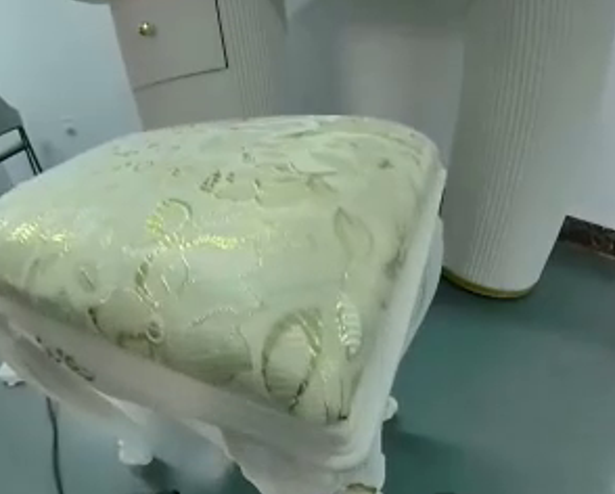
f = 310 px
Measured from the camera, the closer of the spot at pixel (x=252, y=107) and the spot at pixel (x=540, y=195) is the spot at pixel (x=540, y=195).
The Euclidean distance from the spot at pixel (x=436, y=384) to the spot at pixel (x=540, y=195) measures 43 centimeters.
In this image, the depth of the spot at pixel (x=452, y=116) is roughly 95 centimeters.
In camera coordinates, the spot at pixel (x=195, y=107) has a depth of 66 centimeters.
